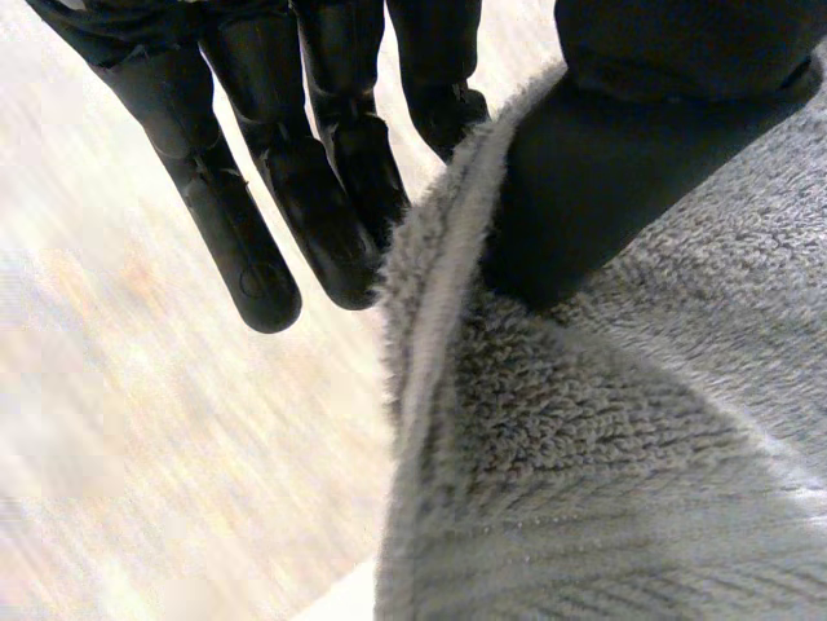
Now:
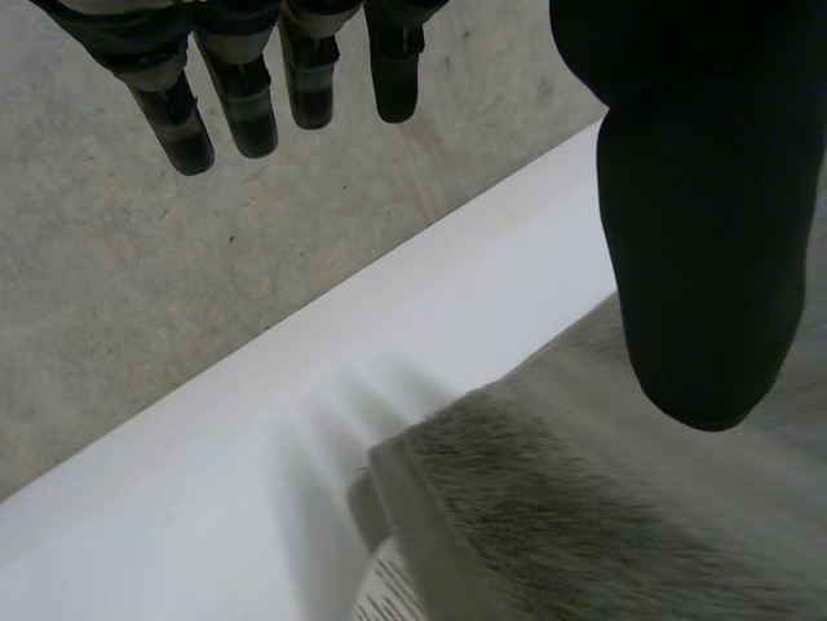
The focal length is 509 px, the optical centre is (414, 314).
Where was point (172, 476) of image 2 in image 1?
out of view
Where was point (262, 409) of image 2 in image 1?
out of view
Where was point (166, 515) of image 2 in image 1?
out of view
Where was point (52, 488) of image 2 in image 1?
out of view
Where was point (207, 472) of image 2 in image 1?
out of view
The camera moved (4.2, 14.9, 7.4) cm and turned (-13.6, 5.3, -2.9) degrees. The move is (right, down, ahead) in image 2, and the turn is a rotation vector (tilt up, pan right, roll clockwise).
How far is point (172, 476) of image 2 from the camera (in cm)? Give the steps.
In image 1: out of view, so can't triangulate
Depth by eye ≈ 35.7 cm
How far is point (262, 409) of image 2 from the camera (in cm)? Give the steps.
In image 1: out of view, so can't triangulate
Depth by eye ≈ 38.5 cm
